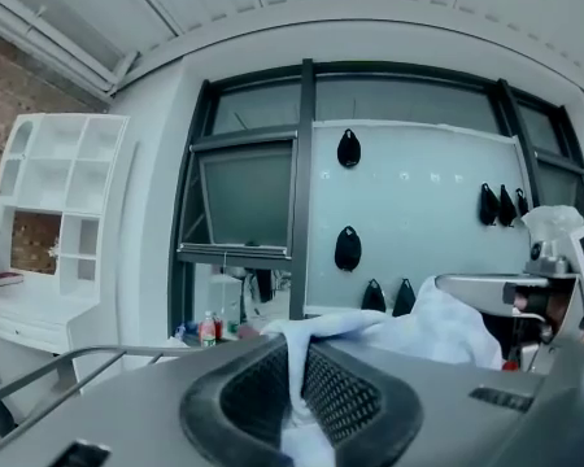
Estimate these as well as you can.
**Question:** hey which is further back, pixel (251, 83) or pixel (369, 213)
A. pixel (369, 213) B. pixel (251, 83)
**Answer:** B. pixel (251, 83)

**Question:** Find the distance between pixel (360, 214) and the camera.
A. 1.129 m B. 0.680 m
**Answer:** A. 1.129 m

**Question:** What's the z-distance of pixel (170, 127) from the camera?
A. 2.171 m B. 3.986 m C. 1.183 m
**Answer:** C. 1.183 m

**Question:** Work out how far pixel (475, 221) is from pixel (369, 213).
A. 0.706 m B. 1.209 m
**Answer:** A. 0.706 m

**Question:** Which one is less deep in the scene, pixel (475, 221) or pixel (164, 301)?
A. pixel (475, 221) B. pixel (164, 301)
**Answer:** A. pixel (475, 221)

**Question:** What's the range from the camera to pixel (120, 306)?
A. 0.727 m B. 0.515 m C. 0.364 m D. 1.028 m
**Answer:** D. 1.028 m

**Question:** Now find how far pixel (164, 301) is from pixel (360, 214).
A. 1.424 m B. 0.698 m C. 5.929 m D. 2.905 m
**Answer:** A. 1.424 m

